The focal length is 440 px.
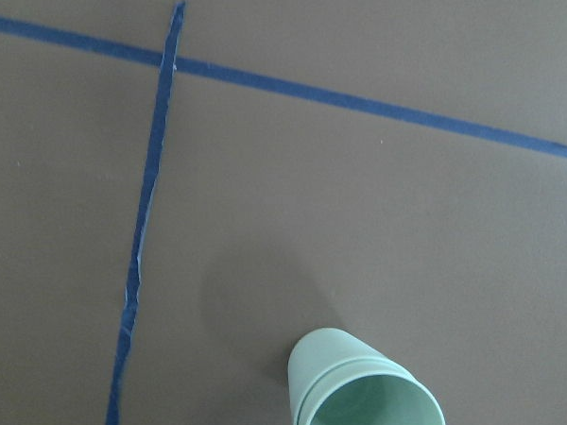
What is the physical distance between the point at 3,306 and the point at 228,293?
0.145 m

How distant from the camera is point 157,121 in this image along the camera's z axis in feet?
0.962

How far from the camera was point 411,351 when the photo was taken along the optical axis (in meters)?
0.327

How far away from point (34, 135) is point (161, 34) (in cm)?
10.5

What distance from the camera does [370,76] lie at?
12.34 inches

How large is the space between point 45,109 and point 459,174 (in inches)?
11.41

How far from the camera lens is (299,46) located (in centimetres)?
30.5

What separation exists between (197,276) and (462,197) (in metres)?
0.201

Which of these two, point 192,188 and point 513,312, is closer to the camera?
point 192,188

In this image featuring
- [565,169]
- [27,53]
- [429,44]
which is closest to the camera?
[27,53]

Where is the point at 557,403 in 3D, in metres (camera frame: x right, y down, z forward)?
(0.218, 0.152, 0.347)

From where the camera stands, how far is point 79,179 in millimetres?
288

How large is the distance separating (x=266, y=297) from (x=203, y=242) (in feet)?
0.191

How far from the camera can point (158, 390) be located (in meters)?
0.300

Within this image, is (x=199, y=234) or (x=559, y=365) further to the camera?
(x=559, y=365)

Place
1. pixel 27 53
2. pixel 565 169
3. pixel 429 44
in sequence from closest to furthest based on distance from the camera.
pixel 27 53
pixel 429 44
pixel 565 169

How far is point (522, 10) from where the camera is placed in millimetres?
328

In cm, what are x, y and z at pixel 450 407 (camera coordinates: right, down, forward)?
(12.7, 14.9, 33.4)

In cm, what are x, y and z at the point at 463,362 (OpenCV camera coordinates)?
(13.7, 11.4, 33.3)

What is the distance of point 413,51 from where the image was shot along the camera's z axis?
0.317 metres

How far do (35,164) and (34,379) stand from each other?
141 millimetres

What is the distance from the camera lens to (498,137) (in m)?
0.330

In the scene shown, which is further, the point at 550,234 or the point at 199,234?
the point at 550,234
